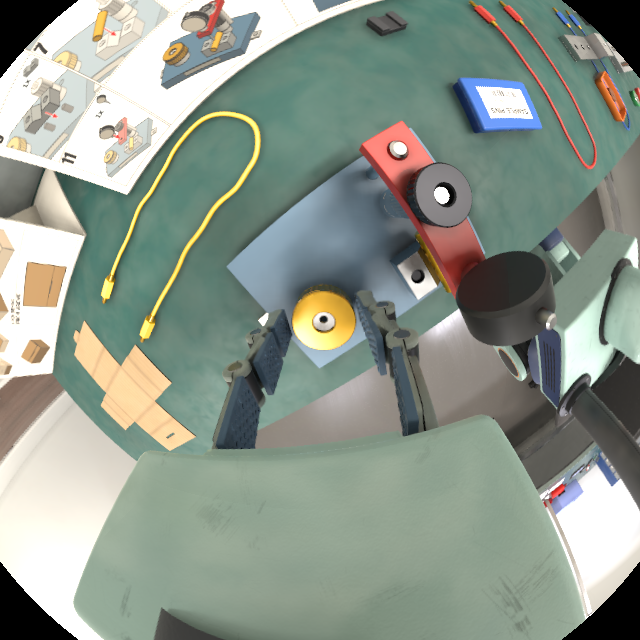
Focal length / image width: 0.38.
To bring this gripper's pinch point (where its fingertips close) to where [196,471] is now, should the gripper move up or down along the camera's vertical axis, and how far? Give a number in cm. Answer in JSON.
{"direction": "down", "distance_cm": 3.0}

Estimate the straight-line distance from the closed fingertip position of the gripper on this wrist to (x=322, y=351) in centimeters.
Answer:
6.5

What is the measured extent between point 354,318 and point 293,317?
45mm

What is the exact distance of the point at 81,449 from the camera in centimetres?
108.5

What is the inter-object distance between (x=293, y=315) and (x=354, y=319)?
45mm

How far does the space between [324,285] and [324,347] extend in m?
0.048

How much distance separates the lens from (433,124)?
0.156m

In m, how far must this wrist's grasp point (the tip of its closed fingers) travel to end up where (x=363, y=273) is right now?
0.062

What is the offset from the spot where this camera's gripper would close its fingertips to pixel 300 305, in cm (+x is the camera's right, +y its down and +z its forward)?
(-1.5, -1.5, 0.2)

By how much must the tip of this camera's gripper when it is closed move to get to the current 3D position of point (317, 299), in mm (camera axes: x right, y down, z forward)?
(-3, -19, 0)

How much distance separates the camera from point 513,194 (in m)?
0.176

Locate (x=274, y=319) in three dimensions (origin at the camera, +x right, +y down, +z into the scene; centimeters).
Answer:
(-3.2, 0.0, 16.9)

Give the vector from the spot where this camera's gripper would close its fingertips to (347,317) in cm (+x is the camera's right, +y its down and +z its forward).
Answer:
(1.9, -0.6, 0.5)

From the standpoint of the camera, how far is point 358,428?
1.416 metres

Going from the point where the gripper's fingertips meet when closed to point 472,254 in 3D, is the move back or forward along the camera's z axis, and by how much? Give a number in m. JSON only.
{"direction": "back", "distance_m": 0.052}

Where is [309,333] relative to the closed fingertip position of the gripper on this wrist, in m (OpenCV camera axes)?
(-0.009, 0.006, 0.011)

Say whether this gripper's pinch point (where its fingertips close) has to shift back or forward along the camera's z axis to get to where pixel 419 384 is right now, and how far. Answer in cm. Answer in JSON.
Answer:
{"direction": "back", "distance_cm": 8.4}

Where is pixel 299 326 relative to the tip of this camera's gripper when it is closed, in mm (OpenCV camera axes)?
(-17, 1, 9)

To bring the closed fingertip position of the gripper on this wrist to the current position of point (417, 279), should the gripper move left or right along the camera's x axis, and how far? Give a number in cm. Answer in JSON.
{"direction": "right", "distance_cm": 7.6}

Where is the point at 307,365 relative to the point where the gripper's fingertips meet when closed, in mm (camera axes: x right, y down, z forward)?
(-15, 46, 93)
